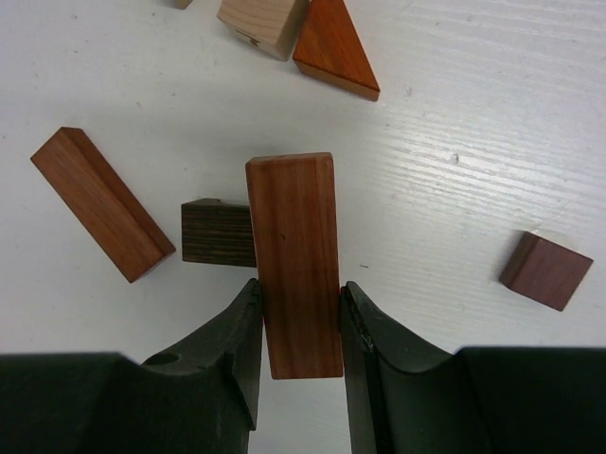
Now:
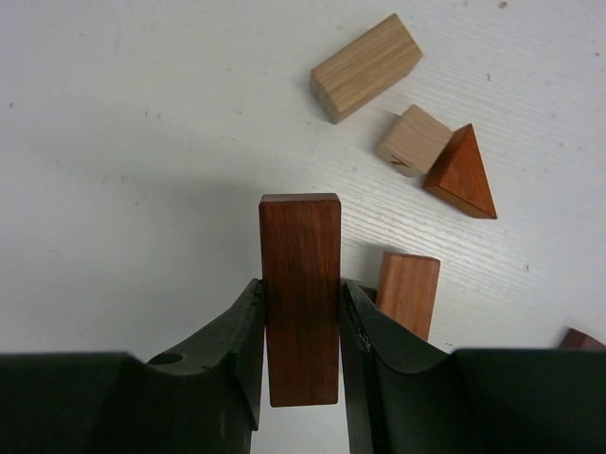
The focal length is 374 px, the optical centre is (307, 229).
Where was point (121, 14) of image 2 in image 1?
out of view
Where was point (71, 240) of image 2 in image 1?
out of view
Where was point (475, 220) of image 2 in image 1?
[377, 104]
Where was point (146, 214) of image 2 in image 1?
[10, 154]
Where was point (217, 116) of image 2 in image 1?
[53, 27]
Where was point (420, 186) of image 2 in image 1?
[298, 71]
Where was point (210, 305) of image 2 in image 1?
[94, 246]
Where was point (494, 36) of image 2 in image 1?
out of view
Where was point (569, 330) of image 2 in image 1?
[522, 234]
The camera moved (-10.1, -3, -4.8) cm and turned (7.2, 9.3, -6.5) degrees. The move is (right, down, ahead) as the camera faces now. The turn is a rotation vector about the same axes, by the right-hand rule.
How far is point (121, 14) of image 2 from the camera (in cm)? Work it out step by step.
In image 1: out of view, so can't triangulate
Depth ≈ 23.3 cm
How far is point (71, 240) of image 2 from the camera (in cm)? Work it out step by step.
In image 1: out of view, so can't triangulate
Depth ≈ 24.1 cm
